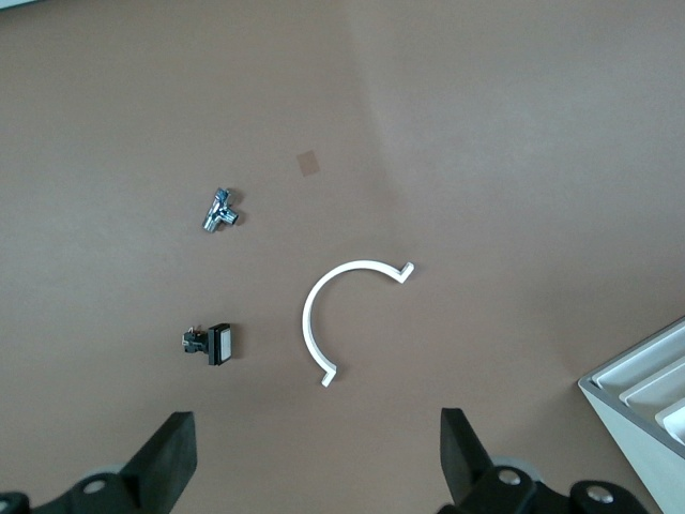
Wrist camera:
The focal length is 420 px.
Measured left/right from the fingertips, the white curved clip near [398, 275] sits 7.7 centimeters right.
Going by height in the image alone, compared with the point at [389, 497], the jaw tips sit higher.
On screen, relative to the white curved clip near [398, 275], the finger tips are lower.
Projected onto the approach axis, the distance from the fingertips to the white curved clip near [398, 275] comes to 37.1 centimeters.
